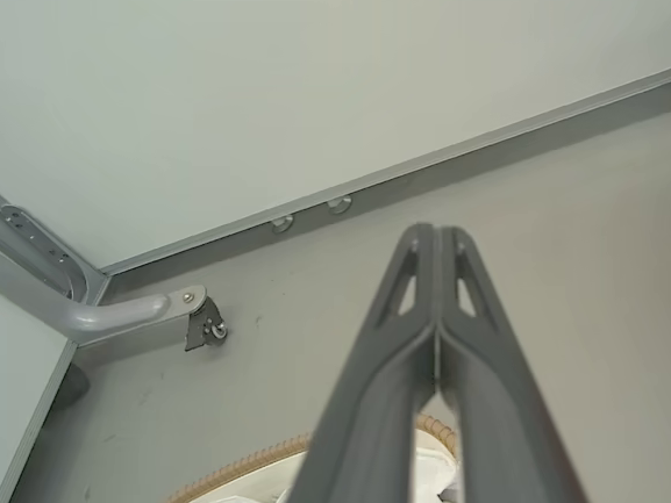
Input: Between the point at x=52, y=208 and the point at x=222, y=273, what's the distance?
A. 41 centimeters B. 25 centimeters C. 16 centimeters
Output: B.
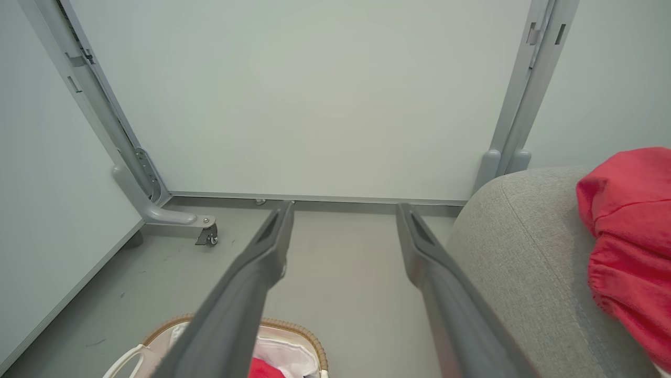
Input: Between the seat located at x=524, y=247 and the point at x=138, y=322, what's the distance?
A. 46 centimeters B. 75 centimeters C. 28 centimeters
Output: B.
